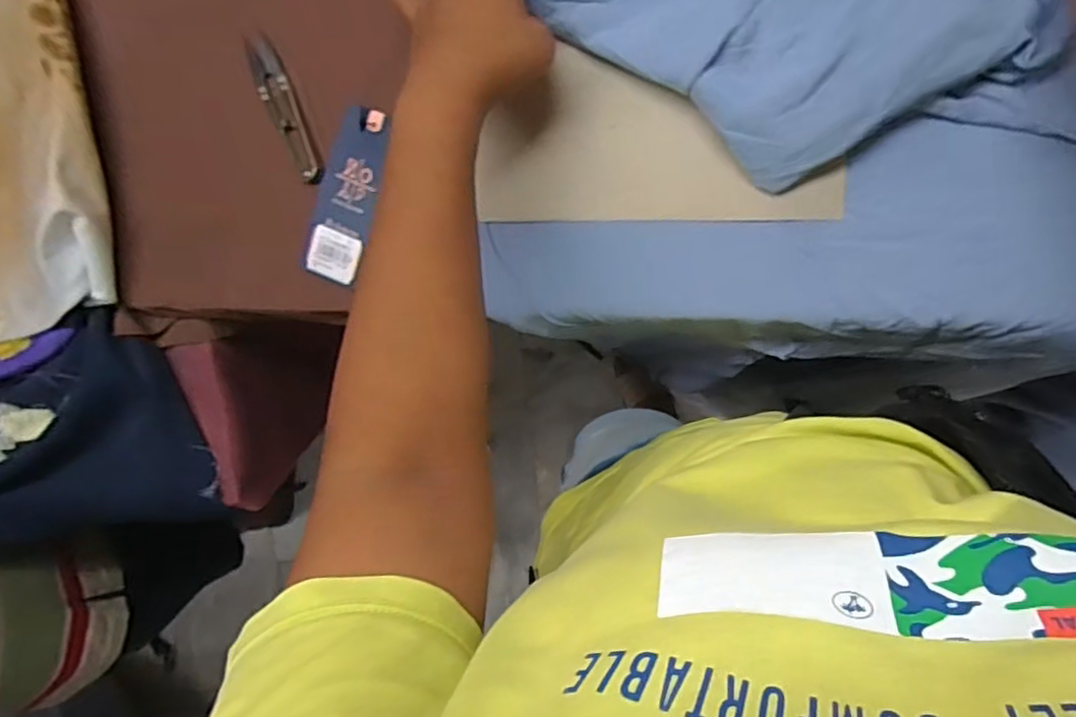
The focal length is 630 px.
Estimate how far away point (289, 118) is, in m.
0.447
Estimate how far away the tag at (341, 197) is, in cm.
45.7
